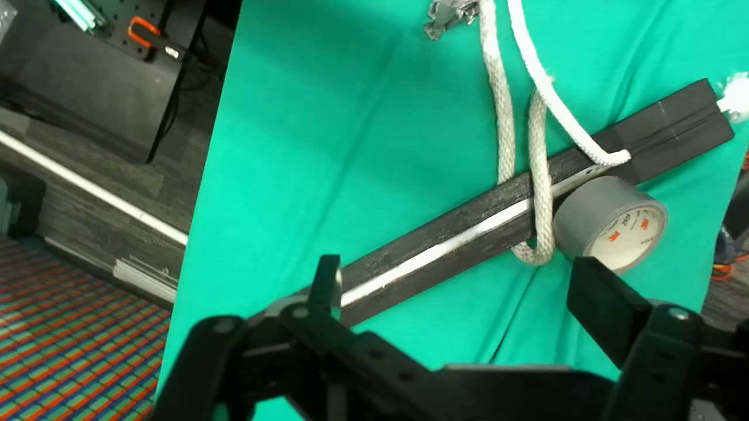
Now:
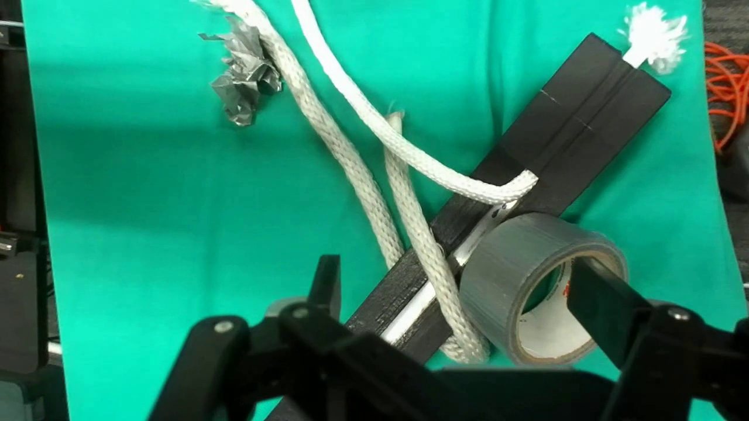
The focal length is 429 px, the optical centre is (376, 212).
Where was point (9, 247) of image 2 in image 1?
[175, 55]
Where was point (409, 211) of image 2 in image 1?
[539, 148]
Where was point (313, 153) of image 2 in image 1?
[475, 81]
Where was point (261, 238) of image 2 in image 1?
[410, 127]
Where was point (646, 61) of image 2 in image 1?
[728, 110]
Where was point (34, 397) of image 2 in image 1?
[15, 198]
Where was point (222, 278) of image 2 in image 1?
[368, 145]
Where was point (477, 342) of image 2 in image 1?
[551, 246]
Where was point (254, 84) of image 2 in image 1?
[461, 13]
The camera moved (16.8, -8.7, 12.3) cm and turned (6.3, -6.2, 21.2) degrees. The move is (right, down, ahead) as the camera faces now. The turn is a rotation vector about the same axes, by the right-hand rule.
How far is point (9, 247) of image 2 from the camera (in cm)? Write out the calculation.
In image 1: (175, 55)
Lens distortion: small
Corrected for the turn = (175, 55) rotated by (-6.3, 6.2, -21.2) degrees = (201, 180)
Shift in x = 201 - 9 = 192 px
Pixels from centre = 201 - 376 = -175 px
Depth = (focal length · move right - pixels from centre · move ahead) / shift = (429 · 16.8 - (-175) · 12.3) / 192 = (7207.2 - (-2152.5)) / 192 = 9359.7 / 192 = 48.7 cm
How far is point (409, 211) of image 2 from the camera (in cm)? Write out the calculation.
In image 1: (539, 148)
Lens distortion: small
Corrected for the turn = (539, 148) rotated by (-6.3, 6.2, -21.2) degrees = (563, 128)
Shift in x = 563 - 409 = 154 px
Pixels from centre = 563 - 376 = 187 px
Depth = (focal length · move right - pixels from centre · move ahead) / shift = (429 · 16.8 - 187 · 12.3) / 154 = (7207.2 - 2300.1) / 154 = 4907.1 / 154 = 31.9 cm
